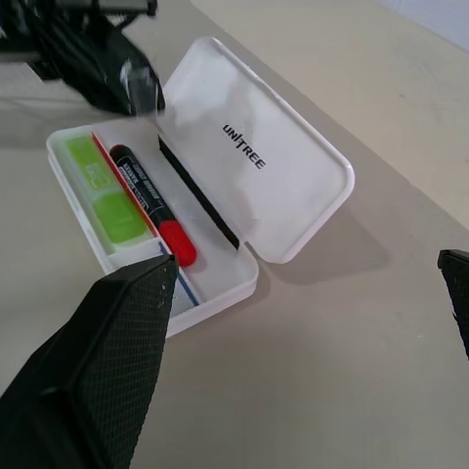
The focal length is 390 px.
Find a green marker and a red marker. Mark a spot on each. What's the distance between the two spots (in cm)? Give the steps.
Green marker: pixel (120, 219), depth: about 27.4 cm
Red marker: pixel (138, 180), depth: about 29.1 cm
Gap across the image: about 3.1 cm
Depth gap = 29.1 - 27.4 = 1.7 cm
Distance = sqrt(gap across the image^2 + depth gap^2) = sqrt(3.1^2 + 1.7^2) = 3.5 cm
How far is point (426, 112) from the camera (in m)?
0.497
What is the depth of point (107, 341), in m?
0.063
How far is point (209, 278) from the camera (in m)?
0.263
